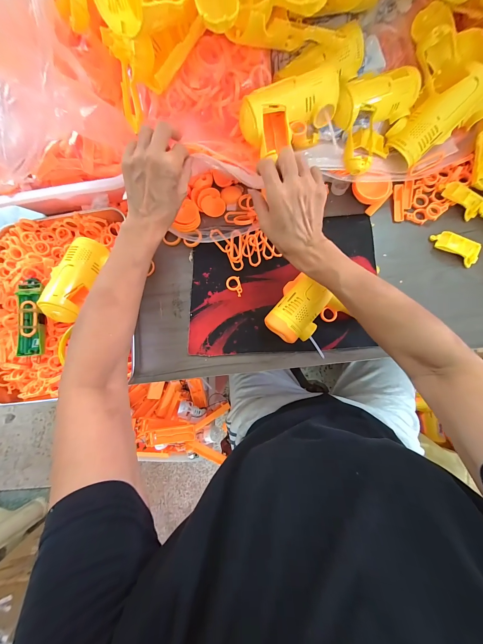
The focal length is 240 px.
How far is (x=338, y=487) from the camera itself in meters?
0.211

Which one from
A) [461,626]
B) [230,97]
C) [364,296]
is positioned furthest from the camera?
[230,97]

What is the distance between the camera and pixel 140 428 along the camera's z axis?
1.778ft

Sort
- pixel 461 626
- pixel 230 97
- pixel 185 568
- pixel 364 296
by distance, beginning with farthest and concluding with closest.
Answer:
pixel 230 97 → pixel 364 296 → pixel 185 568 → pixel 461 626

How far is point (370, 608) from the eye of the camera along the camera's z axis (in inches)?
5.25

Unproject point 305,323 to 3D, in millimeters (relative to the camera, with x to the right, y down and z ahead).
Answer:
(95, 2, 351)

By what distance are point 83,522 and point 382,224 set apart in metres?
0.531

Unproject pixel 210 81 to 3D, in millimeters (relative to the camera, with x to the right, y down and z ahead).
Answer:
(-45, -346, 340)

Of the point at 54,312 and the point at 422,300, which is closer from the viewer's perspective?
the point at 54,312

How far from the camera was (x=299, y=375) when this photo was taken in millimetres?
904

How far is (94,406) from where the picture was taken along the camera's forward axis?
230 mm

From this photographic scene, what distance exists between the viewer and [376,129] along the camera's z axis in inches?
15.15

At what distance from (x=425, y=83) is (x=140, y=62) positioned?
401mm

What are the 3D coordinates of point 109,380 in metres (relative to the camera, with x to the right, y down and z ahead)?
(-0.144, 0.064, 0.260)

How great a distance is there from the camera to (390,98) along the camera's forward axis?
0.341 meters

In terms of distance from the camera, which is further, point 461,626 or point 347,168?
point 347,168

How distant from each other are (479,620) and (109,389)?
1.009ft

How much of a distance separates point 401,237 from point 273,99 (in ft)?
0.943

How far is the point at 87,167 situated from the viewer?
14.83 inches

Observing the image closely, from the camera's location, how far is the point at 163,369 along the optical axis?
407mm

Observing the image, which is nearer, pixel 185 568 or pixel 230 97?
pixel 185 568

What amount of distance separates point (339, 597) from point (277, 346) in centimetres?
27.8

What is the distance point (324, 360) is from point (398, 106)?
1.305 feet
